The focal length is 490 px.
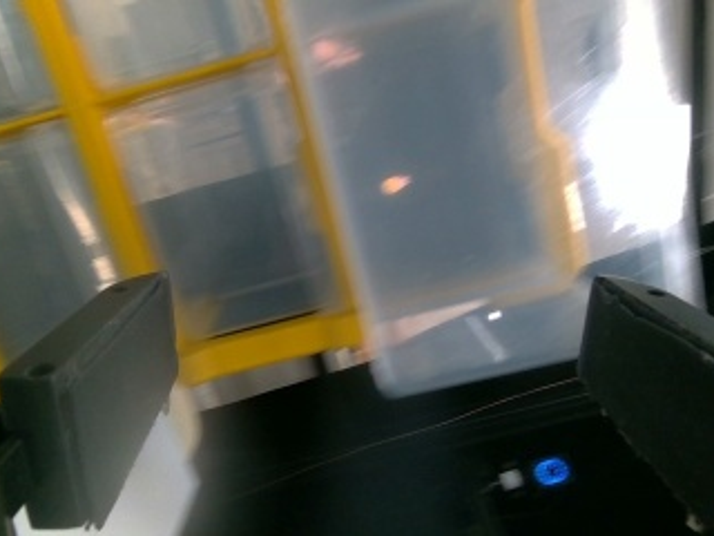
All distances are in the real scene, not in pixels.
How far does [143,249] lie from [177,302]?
0.03m

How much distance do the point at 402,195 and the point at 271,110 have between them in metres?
0.07

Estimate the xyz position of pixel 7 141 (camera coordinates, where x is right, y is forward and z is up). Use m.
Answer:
(-0.155, 0.206, 0.056)

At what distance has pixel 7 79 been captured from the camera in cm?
20.2

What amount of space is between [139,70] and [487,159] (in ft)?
0.51

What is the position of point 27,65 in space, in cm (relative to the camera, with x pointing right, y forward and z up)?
(-13.6, 19.3, 8.4)

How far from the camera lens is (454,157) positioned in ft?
0.72

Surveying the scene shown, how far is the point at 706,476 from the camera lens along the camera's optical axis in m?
0.07

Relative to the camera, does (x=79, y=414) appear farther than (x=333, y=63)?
No

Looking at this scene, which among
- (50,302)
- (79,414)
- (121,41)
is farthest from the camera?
(50,302)

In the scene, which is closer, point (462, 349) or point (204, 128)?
point (204, 128)

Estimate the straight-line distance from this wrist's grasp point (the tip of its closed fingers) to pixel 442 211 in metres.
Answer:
0.12

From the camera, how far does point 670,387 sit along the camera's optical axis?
0.254 ft

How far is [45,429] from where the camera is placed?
6.0 cm

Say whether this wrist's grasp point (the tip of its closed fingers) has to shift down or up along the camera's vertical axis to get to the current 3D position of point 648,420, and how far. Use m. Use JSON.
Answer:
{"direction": "down", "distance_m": 0.019}

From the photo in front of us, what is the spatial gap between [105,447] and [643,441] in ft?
0.29

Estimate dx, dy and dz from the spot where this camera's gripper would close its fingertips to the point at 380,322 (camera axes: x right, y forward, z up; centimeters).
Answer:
(0.7, 11.9, -2.0)

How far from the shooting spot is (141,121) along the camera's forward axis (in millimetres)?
209

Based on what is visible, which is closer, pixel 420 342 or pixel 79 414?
pixel 79 414

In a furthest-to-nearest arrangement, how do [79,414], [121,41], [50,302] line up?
[50,302]
[121,41]
[79,414]

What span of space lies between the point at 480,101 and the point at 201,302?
15.8 centimetres

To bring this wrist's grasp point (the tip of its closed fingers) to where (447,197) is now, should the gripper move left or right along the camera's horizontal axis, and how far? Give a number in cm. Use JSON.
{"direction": "right", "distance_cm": 3.7}

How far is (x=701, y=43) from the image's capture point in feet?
5.01

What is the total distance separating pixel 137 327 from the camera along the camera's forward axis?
82 mm

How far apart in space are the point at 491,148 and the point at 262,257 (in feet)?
0.38

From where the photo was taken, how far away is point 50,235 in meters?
0.22

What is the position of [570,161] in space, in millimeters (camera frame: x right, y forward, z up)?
(95, 220, 47)
